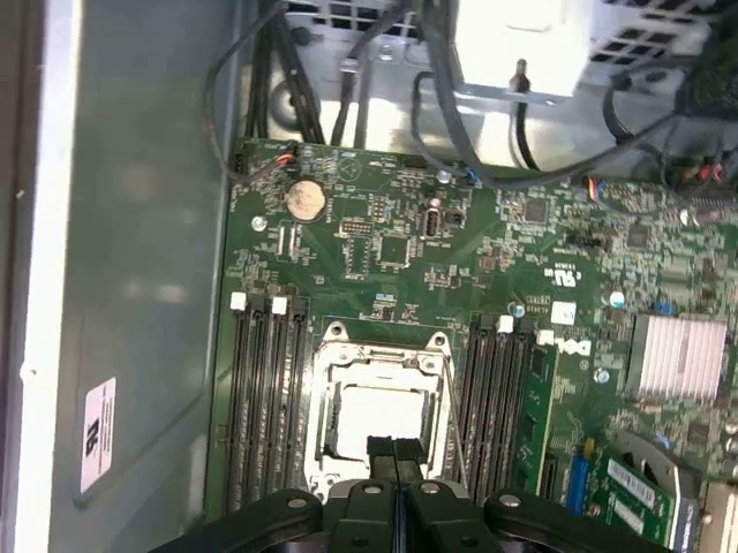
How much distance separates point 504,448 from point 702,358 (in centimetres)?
11.9

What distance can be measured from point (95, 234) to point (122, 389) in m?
0.06

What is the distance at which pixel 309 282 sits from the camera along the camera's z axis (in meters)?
0.25

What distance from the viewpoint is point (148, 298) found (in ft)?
0.53

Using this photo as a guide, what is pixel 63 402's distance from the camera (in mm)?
101

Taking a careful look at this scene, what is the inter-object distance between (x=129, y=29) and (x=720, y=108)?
22.2cm

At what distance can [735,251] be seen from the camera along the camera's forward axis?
25.3 centimetres

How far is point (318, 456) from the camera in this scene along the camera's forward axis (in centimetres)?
25.1

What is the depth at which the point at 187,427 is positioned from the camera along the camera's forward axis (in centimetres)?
21.8

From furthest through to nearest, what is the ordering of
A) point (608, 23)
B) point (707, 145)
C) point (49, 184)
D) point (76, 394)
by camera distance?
point (707, 145), point (608, 23), point (76, 394), point (49, 184)

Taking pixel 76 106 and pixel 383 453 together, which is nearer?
pixel 76 106

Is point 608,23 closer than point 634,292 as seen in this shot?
Yes

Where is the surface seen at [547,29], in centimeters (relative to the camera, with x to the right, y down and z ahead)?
(6.3, -8.9, 16.0)

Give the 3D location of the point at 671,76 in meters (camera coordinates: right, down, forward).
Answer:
(0.170, -0.115, 0.252)

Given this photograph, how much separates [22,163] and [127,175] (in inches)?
1.71

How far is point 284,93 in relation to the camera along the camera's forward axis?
0.830 feet

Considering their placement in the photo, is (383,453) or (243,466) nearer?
(383,453)

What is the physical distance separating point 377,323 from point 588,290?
118 mm

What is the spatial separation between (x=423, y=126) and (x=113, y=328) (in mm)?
191

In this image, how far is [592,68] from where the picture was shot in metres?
0.25

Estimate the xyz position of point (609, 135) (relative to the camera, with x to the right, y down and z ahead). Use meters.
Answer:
(0.138, -0.084, 0.259)

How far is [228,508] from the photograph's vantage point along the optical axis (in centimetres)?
25.1

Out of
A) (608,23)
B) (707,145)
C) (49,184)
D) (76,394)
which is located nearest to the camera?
(49,184)
